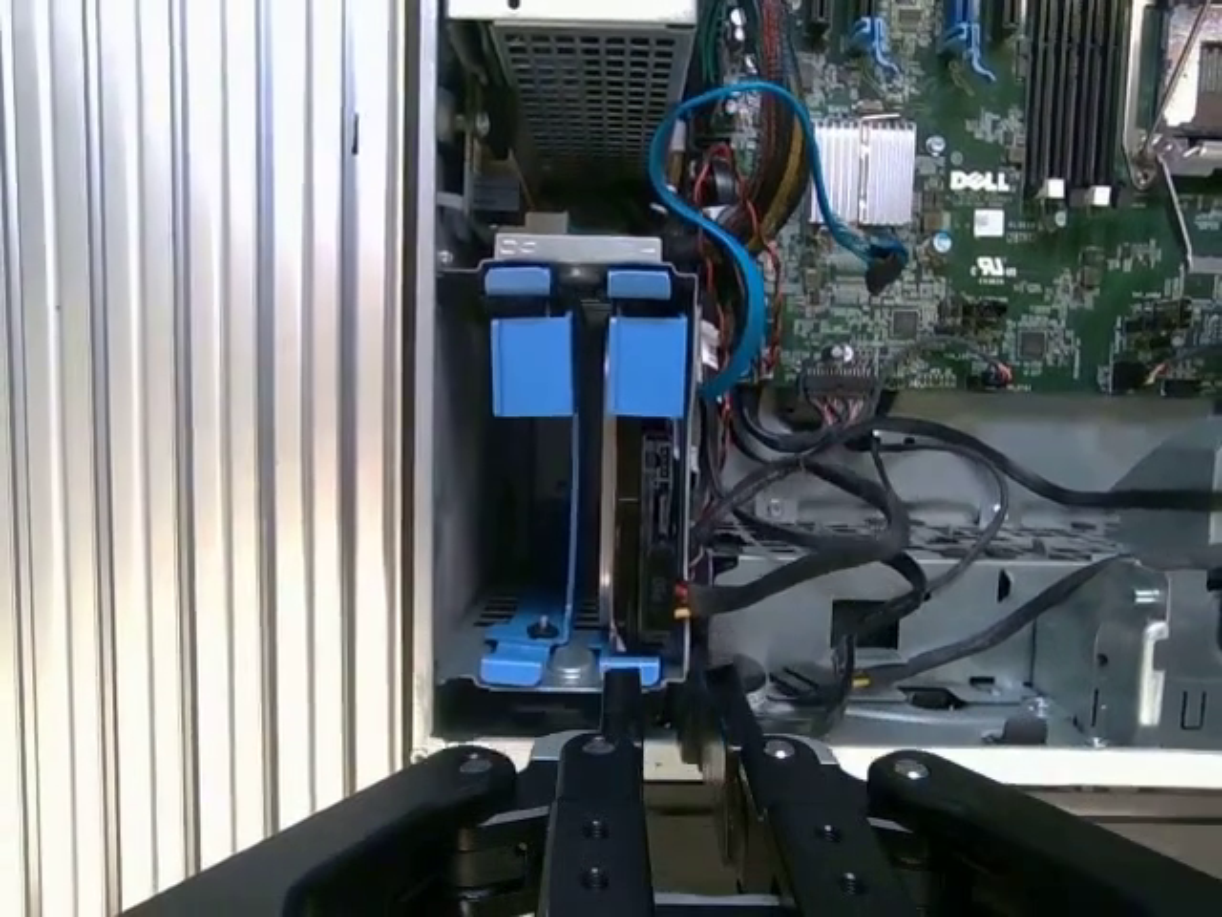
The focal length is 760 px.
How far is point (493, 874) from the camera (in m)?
0.10
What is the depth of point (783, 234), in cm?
33.3
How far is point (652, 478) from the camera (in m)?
0.21
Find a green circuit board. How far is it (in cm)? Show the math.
Pixel: (1062, 285)
Endpoints: (997, 357), (1007, 40)
Apparent span = sqrt((1007 - 997)**2 + (357 - 40)**2) = 317 px
True span ~ 13.7 cm
Depth = focal length * true span / apparent span = 760 * 13.7 / 317 = 32.8 cm
